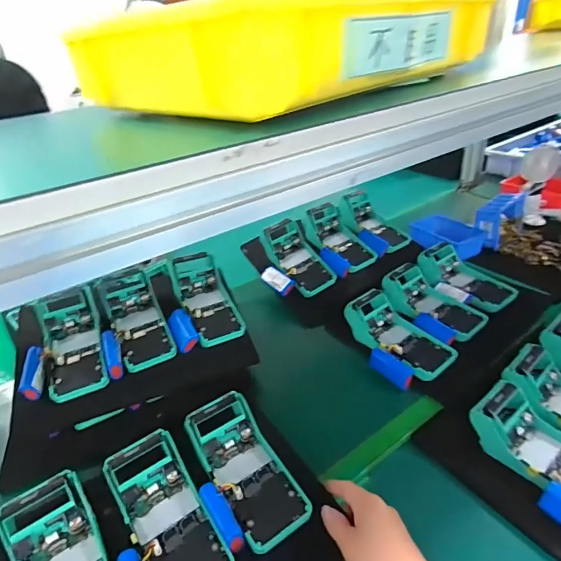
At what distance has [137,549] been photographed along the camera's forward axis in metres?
0.40

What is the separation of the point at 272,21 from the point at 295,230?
563 millimetres

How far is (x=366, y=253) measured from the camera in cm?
83.3

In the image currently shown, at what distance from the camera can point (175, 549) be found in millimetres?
404

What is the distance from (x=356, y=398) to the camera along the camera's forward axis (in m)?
0.60

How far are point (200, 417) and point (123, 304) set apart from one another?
0.870 ft

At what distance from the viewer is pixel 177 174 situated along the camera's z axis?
0.854ft

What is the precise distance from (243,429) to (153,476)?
116 mm

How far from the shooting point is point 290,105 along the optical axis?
0.30 m

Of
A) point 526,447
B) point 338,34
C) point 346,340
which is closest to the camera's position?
point 338,34

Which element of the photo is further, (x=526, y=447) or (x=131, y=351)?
(x=131, y=351)

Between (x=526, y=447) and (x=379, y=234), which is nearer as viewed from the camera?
(x=526, y=447)

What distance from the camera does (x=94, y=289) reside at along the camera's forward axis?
63.0 cm

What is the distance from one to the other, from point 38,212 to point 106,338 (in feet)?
1.32

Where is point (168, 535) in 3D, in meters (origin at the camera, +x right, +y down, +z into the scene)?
(-0.117, 0.268, 0.418)

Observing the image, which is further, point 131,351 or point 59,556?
point 131,351

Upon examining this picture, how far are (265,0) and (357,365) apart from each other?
0.54m

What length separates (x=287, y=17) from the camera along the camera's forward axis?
263 millimetres

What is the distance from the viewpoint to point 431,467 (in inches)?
19.20

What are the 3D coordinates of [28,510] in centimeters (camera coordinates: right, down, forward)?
(-25.7, 23.5, 40.7)

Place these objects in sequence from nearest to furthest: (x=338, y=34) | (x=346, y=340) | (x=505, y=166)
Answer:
(x=338, y=34)
(x=346, y=340)
(x=505, y=166)

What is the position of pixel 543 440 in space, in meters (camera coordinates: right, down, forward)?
(0.326, 0.198, 0.494)

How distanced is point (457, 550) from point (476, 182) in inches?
41.47
